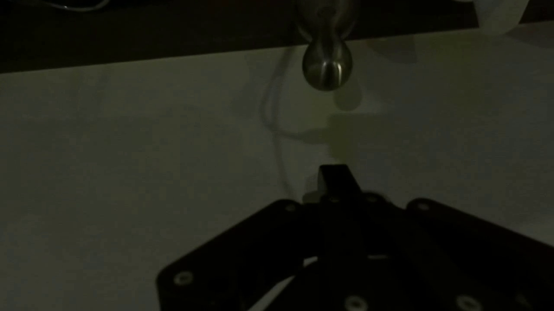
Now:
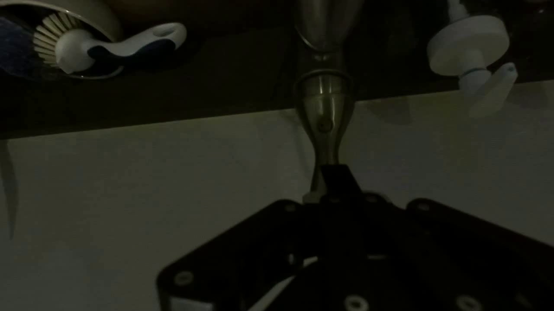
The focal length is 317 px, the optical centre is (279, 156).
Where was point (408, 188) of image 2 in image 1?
[411, 130]
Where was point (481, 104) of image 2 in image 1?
[499, 13]
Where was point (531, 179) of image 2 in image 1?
[543, 122]
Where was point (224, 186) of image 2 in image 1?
[214, 127]
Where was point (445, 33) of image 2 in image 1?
out of view
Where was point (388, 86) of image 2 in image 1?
[394, 23]
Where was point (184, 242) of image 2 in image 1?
[168, 185]
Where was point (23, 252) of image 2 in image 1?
out of view
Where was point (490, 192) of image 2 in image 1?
[499, 134]
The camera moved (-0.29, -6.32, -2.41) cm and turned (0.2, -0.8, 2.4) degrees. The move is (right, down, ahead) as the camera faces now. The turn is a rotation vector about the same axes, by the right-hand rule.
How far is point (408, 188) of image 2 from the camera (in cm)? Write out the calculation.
In image 1: (411, 130)
Lens distortion: small
With the camera's turn undone = (411, 130) rotated by (-0.2, 0.8, -2.4) degrees = (415, 125)
Shift in y = 125 - 188 = -63 px
Pixels from centre = 125 - 156 = -31 px
Depth = (focal length * move down - pixels from centre * move ahead) / shift = (317 * (-6.32) - (-31) * (-2.41)) / (-63) = (-2003.44 - 74.71) / (-63) = -2078.15 / (-63) = 33.0 cm
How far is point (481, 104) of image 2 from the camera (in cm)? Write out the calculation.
In image 1: (499, 13)
Lens distortion: small
With the camera's turn undone = (499, 13) rotated by (-0.2, 0.8, -2.4) degrees = (499, 4)
Shift in y = 4 - 104 = -100 px
Pixels from centre = 4 - 156 = -152 px
Depth = (focal length * move down - pixels from centre * move ahead) / shift = (317 * (-6.32) - (-152) * (-2.41)) / (-100) = (-2003.44 - 366.32) / (-100) = -2369.76 / (-100) = 23.7 cm
